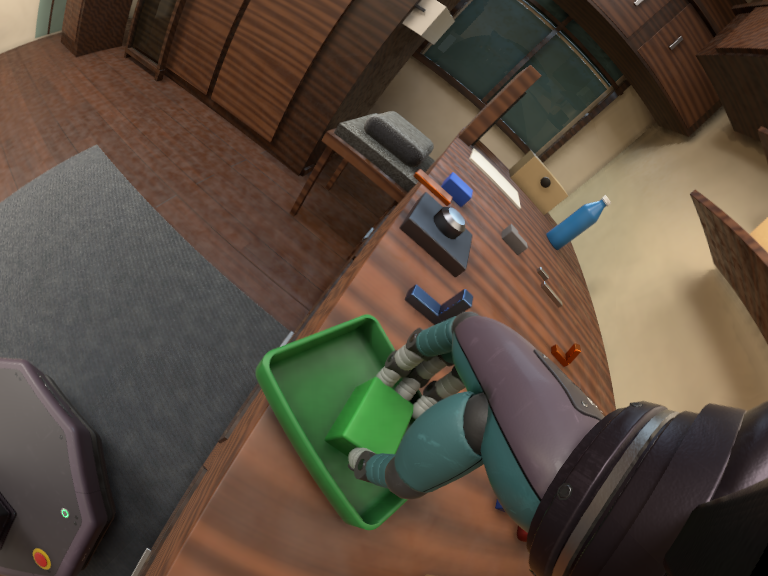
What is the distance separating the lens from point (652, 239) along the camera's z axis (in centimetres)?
83.8

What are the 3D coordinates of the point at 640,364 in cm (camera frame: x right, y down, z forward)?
(78.1, 23.3, 64.0)

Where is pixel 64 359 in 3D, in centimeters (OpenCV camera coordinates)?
(-94.2, 21.1, 48.2)

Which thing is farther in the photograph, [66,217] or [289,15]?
[289,15]

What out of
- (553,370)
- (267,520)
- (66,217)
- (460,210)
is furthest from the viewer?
(66,217)

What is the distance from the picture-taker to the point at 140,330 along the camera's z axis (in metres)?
0.70

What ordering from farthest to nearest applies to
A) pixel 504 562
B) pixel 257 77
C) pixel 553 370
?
pixel 257 77 > pixel 504 562 > pixel 553 370

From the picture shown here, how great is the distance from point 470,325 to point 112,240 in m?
1.20

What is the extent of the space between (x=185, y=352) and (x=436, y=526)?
87.9cm

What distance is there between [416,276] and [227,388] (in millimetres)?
766

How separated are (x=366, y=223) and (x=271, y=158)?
2.210 feet

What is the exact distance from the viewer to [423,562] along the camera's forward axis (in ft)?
0.52

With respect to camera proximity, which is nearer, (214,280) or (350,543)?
(350,543)

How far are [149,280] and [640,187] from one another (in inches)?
85.36

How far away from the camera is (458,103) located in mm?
1580

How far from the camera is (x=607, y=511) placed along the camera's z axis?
1.36 inches

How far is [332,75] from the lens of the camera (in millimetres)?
1124

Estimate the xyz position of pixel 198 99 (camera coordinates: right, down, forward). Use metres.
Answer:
(-1.198, -1.218, 1.372)

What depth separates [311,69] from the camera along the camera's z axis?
112.5 cm

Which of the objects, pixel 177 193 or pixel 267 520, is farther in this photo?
pixel 177 193

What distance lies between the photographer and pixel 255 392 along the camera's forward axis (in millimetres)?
504

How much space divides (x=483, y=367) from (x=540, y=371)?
0.81 inches

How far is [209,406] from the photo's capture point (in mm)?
729
